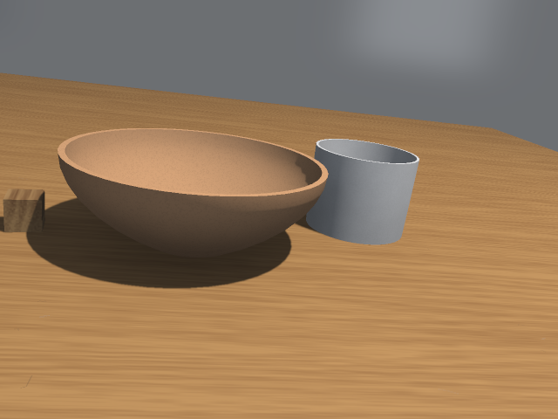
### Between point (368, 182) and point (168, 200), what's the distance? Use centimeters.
12.6 cm.

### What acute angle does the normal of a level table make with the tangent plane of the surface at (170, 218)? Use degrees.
25°.

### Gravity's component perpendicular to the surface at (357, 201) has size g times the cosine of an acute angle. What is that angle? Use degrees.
89°.

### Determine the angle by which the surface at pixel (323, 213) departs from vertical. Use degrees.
1°.

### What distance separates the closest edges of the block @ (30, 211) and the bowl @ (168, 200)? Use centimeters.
1.8 cm.

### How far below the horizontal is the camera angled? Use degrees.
18°.

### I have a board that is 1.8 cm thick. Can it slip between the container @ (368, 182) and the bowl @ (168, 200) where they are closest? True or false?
False.

